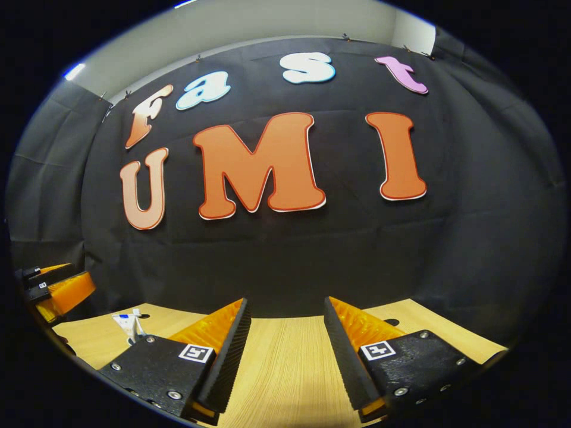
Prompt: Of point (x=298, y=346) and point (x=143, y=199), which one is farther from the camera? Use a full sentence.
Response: Between point (x=143, y=199) and point (x=298, y=346), the object deeper in the scene is point (x=143, y=199).

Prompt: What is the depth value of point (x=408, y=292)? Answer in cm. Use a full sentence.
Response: The distance from the camera to point (x=408, y=292) is 46.0 centimetres.

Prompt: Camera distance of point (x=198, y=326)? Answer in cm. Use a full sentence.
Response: The camera sees point (x=198, y=326) at a depth of 9.1 centimetres.

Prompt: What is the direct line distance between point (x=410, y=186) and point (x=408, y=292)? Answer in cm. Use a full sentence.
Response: Point (x=408, y=292) lies at a distance from point (x=410, y=186) of about 36.6 centimetres.

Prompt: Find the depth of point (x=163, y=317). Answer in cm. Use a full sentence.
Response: In this image, the depth of point (x=163, y=317) is roughly 48.8 centimetres.

